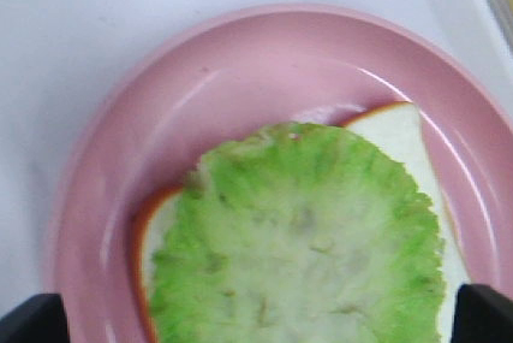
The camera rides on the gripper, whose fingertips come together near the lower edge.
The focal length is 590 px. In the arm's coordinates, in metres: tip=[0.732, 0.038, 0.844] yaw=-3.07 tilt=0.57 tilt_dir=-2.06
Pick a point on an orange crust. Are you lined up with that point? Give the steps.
Orange crust: pixel (151, 203)
Going straight down, the gripper lands at: (168, 293)
Offset right in the picture ≈ -0.005 m
Offset up in the picture ≈ 0.030 m
Picture right, in the arm's axes = (cos(yaw), sin(yaw)) = (cos(-3.07), sin(-3.07)) = (-0.997, -0.072)
Picture up, in the arm's axes = (-sin(yaw), cos(yaw)) = (0.072, -0.997)
Move = offset right × picture right + offset up × picture up = -0.005 × (-0.997, -0.072) + 0.030 × (0.072, -0.997) = (0.007, -0.030) m
Target = tip + move = (0.732, 0.038) + (0.007, -0.030) = (0.739, 0.008) m
Distance to move = √(0.007² + (-0.030)²) = 0.031 m
Lined up (within 0.02 m)? 0.031 ≥ 0.02, so no
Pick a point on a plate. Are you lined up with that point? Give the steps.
Plate: pixel (255, 67)
Going straight down, the gripper lands at: (168, 293)
Offset right in the picture ≈ 0.036 m
Offset up in the picture ≈ 0.088 m
Picture right, in the arm's axes = (cos(yaw), sin(yaw)) = (cos(-3.07), sin(-3.07)) = (-0.997, -0.072)
Picture up, in the arm's axes = (-sin(yaw), cos(yaw)) = (0.072, -0.997)
Move = offset right × picture right + offset up × picture up = 0.036 × (-0.997, -0.072) + 0.088 × (0.072, -0.997) = (-0.030, -0.090) m
Target = tip + move = (0.732, 0.038) + (-0.030, -0.090) = (0.702, -0.052) m
Distance to move = √((-0.030)² + (-0.090)²) = 0.095 m
Lined up (within 0.02 m)? 0.095 ≥ 0.02, so no
